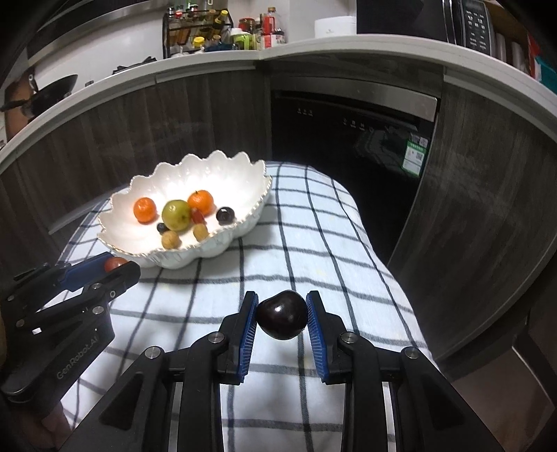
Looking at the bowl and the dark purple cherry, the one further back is the bowl.
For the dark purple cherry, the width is 28 millimetres.
